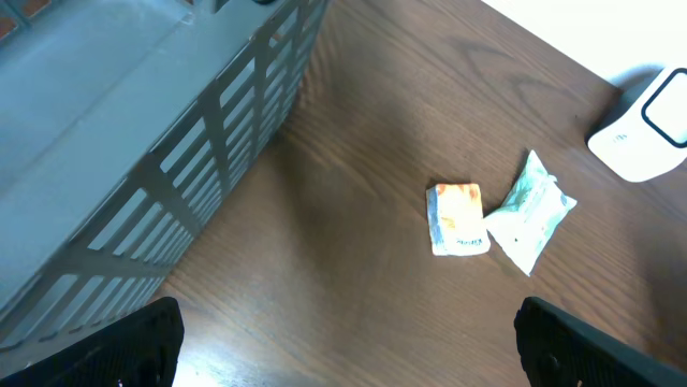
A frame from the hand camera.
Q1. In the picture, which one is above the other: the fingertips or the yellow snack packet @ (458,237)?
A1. the yellow snack packet @ (458,237)

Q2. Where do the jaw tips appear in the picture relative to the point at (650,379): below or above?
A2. above

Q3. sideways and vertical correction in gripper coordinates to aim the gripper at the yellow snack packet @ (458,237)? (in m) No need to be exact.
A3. 0.12 m to the right, 0.13 m down

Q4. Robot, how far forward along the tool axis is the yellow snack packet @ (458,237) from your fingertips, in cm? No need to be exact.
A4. 23 cm

